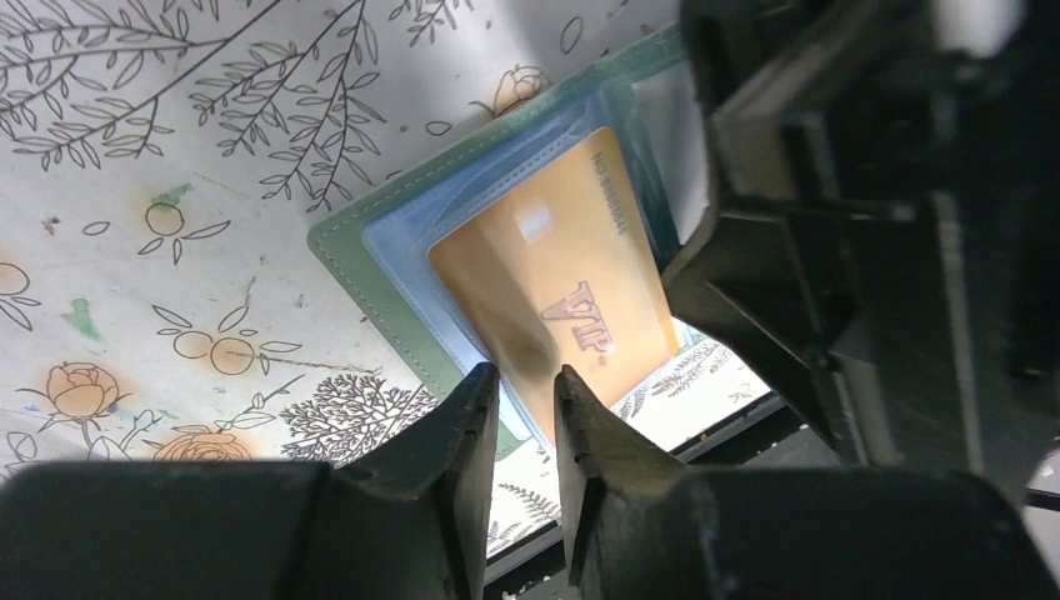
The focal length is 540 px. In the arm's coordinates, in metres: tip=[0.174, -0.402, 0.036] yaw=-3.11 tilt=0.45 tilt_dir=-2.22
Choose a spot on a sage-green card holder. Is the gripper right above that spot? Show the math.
Sage-green card holder: pixel (374, 293)
Spot straight below the gripper: (521, 365)
Error right in the image ≈ -0.037 m
Error up in the image ≈ 0.018 m
Image right, in the arm's axes = (cos(yaw), sin(yaw)) = (cos(-3.11), sin(-3.11)) = (-1.000, -0.032)
Image up, in the arm's axes = (-sin(yaw), cos(yaw)) = (0.032, -1.000)
Move = error right × image right + error up × image up = -0.037 × (-1.000, -0.032) + 0.018 × (0.032, -1.000) = (0.038, -0.017) m
Goal = tip + move = (0.174, -0.402) + (0.038, -0.017) = (0.212, -0.419) m
Length of the move = √(0.038² + (-0.017)²) = 0.042 m
Lined up (within 0.02 m)? 0.042 ≥ 0.02, so no
